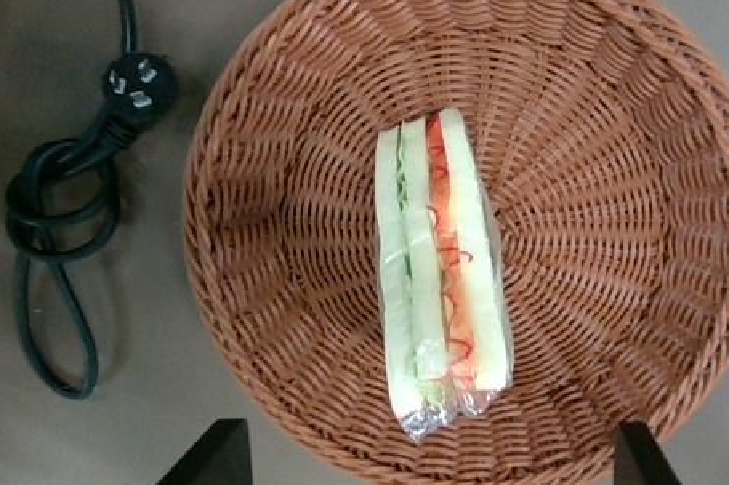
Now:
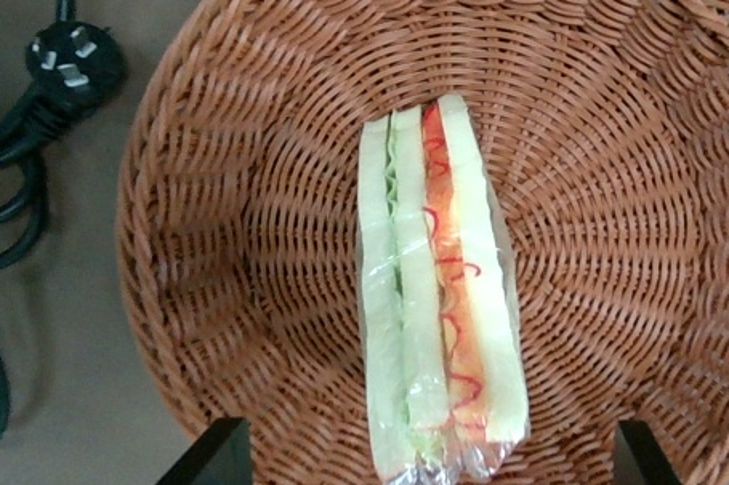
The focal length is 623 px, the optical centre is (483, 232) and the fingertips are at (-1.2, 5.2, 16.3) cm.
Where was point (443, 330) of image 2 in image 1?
[443, 304]
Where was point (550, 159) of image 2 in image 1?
[534, 159]
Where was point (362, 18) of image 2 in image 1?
[375, 43]
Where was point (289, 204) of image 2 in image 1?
[318, 198]
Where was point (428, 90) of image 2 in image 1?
[431, 102]
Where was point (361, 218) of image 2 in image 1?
[378, 214]
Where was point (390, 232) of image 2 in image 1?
[401, 227]
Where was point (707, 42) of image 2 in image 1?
[659, 64]
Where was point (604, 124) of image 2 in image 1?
[579, 128]
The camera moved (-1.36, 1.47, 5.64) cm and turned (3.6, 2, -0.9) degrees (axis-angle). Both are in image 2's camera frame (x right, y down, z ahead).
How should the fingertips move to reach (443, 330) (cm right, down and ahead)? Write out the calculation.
Match in image 1: (443, 304)
Lens distortion: small
Without the rotation = (443, 304) rotated by (-3.6, -2, 0.9) degrees = (419, 343)
Shift in x = 419 - 443 = -24 px
Pixels from centre = 419 - 483 = -64 px
Depth = (focal length * move right - pixels from centre * move ahead) / shift = (623 * (-1.36) - (-64) * 5.64) / (-24) = (-847.28 - (-360.96)) / (-24) = -486.32 / (-24) = 20.3 cm
Right of the camera = (x - centre x) * depth / focal length = (443 - 483) * 20.3 / 623 = -1.3 cm
Down from the camera = (y - centre y) * depth / focal length = (330 - 232) * 20.3 / 623 = 3.2 cm
From the fingertips = (right, down, depth) - fingertips = (-1.3, 3.2, 20.3) - (-1.2, 5.2, 16.3) = (-0.1, -2.0, 4.0) cm
Between the fingers? no
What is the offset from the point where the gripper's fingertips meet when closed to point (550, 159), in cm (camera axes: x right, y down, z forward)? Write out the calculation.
Match in image 1: (534, 159)
Lens distortion: small
Without the rotation = (534, 159) rotated by (-3.6, -2, 0.9) degrees = (513, 199)
Shift in y = 199 - 159 = 40 px
Pixels from centre = 199 - 232 = -33 px
Depth = (focal length * move down - pixels from centre * move ahead) / shift = (623 * 1.47 - (-33) * 5.64) / 40 = (915.81 - (-186.12)) / 40 = 1101.93 / 40 = 27.5 cm
Right of the camera = (x - centre x) * depth / focal length = (550 - 483) * 27.5 / 623 = 3.0 cm
Down from the camera = (y - centre y) * depth / focal length = (159 - 232) * 27.5 / 623 = -3.2 cm
From the fingertips = (right, down, depth) - fingertips = (3.0, -3.2, 27.5) - (-1.2, 5.2, 16.3) = (4.2, -8.4, 11.2) cm
Between the fingers? no
